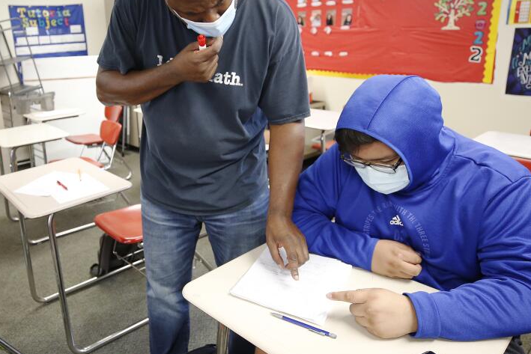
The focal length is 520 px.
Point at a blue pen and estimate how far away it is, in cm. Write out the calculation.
Position in the image: (305, 325)
Edge pixels: (269, 312), (337, 337)
Size in the image = √((337 - 269)² + (337 - 312)²) = 72 px
Physical size ≈ 14.0 cm
Depth = focal length × physical size / size in the image = 520 × 14.0 / 72 = 101.1 cm
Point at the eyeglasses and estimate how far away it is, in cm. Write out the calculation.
Position in the image: (373, 165)
Edge pixels: (341, 159), (399, 167)
Size in the image = √((399 - 341)² + (167 - 159)²) = 59 px
Physical size ≈ 12.9 cm
Depth = focal length × physical size / size in the image = 520 × 12.9 / 59 = 113.7 cm
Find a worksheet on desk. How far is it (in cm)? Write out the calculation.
Position in the image: (293, 290)
Edge pixels: (231, 287), (347, 285)
Size in the image = √((347 - 231)² + (287 - 285)²) = 116 px
Physical size ≈ 25.3 cm
Depth = focal length × physical size / size in the image = 520 × 25.3 / 116 = 113.4 cm
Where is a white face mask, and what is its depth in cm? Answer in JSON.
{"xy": [219, 22], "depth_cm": 110.1}
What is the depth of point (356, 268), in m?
1.213
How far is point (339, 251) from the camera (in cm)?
122.5
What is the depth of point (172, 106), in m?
1.271
